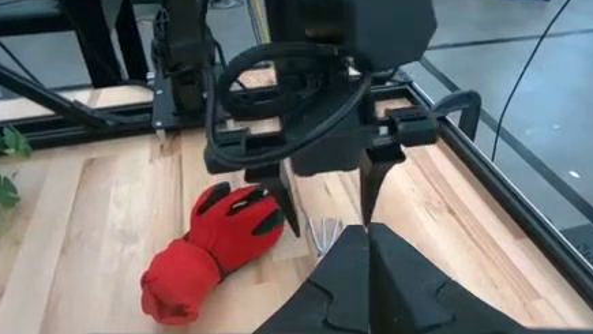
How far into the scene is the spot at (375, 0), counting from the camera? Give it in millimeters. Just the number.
237
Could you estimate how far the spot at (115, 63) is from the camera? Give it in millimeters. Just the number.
1124
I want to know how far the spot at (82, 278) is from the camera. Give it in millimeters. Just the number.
479
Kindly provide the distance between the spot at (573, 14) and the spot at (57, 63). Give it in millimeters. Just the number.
3929
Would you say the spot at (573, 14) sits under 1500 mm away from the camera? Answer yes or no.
No
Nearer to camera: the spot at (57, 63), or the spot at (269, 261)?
spot at (269, 261)
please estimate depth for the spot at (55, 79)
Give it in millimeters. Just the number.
2697
